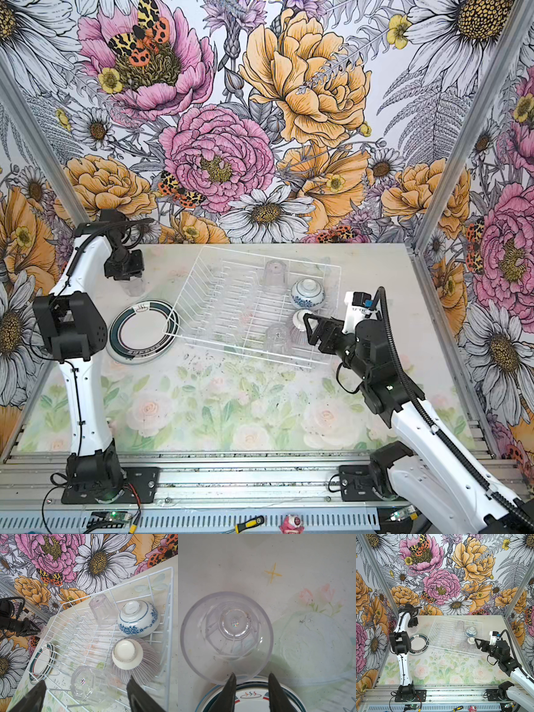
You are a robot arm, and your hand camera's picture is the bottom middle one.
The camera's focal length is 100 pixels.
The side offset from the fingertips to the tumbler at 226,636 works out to 2 in to the left.
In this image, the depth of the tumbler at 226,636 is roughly 7 in.
